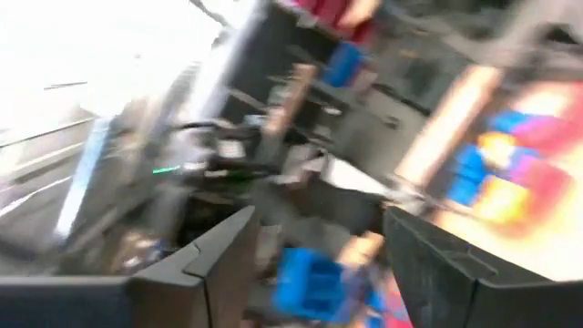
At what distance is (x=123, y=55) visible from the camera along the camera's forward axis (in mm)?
3594

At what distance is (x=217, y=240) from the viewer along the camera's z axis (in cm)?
7.7

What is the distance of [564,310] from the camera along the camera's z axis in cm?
4.2

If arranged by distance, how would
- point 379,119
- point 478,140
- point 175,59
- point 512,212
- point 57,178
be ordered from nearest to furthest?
point 512,212 < point 478,140 < point 379,119 < point 57,178 < point 175,59

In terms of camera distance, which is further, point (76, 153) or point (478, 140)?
point (76, 153)

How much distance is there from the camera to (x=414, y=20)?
8.215ft

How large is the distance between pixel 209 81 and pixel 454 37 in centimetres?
297.5

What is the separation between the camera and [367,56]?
327.4 cm

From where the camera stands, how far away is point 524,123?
1.467 feet

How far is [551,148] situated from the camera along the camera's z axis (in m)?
0.414

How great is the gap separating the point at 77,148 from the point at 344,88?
318.9 centimetres

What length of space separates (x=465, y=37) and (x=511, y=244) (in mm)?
2031

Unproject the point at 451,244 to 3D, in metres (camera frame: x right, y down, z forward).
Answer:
(0.039, 0.020, 0.073)

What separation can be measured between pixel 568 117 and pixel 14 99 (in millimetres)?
3959

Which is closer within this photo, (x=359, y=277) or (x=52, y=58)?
(x=359, y=277)

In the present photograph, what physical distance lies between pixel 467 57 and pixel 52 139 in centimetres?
416.3

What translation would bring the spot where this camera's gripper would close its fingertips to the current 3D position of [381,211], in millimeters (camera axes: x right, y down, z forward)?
(160, 70, 460)

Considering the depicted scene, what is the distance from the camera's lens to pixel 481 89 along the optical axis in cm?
61.8

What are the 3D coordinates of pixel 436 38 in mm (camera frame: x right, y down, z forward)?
(1071, -943, 2178)

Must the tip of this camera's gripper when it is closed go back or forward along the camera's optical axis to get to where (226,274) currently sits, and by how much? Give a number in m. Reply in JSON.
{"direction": "back", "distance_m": 0.038}

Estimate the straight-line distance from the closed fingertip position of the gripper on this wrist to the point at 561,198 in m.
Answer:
0.443

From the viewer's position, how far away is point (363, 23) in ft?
11.042

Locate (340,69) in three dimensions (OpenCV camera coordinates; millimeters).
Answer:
(551, -1107, 3403)

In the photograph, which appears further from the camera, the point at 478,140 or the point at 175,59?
the point at 175,59

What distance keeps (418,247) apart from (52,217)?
156.41 inches

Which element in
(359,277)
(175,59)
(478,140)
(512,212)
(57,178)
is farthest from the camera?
(175,59)

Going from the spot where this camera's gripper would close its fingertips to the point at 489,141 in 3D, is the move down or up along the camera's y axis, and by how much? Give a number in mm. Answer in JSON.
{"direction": "up", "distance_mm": 61}
